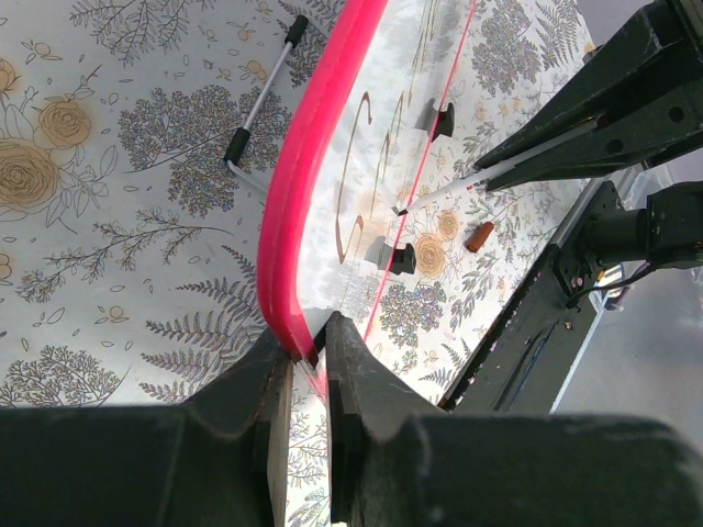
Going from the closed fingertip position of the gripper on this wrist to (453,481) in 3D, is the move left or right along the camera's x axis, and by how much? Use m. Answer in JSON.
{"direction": "right", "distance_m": 0.019}

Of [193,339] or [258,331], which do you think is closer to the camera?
[193,339]

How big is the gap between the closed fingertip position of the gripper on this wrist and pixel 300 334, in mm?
44

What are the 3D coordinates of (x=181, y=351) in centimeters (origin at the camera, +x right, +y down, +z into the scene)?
(-10.9, 5.6, 29.4)

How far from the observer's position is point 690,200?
1.697ft

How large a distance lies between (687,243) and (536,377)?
20.8cm

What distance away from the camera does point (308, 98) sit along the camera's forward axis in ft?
0.238

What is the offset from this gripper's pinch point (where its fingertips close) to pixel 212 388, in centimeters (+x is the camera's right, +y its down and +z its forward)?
(-1.4, 0.3, -6.3)

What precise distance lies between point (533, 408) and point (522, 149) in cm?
33.6

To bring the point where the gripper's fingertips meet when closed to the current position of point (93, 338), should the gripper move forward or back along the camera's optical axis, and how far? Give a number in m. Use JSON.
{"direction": "forward", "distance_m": 0.115}

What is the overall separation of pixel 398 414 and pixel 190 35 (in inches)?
12.84

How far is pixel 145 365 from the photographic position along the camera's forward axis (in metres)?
0.280

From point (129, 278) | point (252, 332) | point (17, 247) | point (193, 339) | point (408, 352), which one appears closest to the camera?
point (17, 247)

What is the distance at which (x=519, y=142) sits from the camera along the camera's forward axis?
0.282 meters

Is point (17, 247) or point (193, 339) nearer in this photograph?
point (17, 247)

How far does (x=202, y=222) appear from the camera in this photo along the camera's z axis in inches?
12.23

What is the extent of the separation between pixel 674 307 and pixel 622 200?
22.6 cm

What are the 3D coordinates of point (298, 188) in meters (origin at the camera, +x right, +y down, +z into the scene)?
(-0.008, -0.011, 0.072)

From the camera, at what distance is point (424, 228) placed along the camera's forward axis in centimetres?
44.5

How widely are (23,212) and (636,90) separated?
33.0 cm

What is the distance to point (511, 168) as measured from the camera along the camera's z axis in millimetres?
292

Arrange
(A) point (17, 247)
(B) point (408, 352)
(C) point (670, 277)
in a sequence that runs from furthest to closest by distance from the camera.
(C) point (670, 277) > (B) point (408, 352) > (A) point (17, 247)

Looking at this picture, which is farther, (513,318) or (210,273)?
(513,318)

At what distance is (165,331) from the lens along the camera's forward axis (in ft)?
0.948

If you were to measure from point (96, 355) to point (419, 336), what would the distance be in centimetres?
26.6

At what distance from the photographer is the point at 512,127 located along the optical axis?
552mm

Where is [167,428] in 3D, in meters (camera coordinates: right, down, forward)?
(-0.014, 0.012, 0.034)
